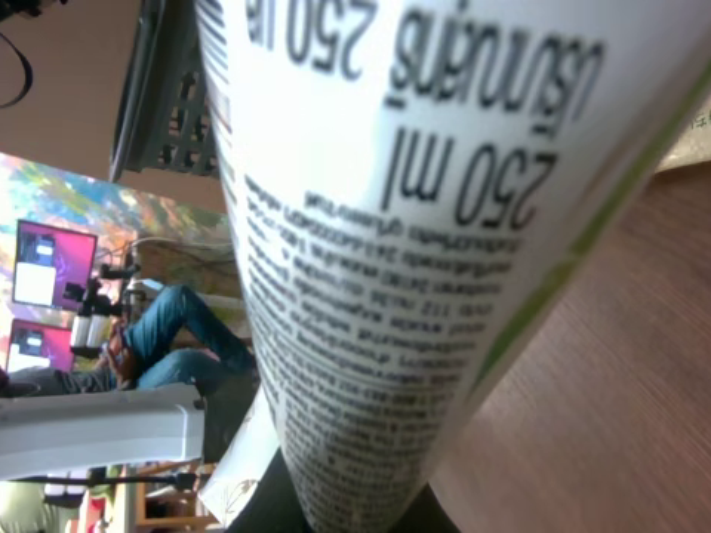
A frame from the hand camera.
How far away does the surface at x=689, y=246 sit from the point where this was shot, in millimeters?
Around 276 mm
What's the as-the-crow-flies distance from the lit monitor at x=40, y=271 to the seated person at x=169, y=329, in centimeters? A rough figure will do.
Around 94 cm
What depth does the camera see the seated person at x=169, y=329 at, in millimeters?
Around 1909 mm
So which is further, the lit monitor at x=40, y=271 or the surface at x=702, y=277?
The lit monitor at x=40, y=271
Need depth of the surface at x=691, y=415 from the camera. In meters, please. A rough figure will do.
Around 0.26 m
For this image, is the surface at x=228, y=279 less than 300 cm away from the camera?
Yes
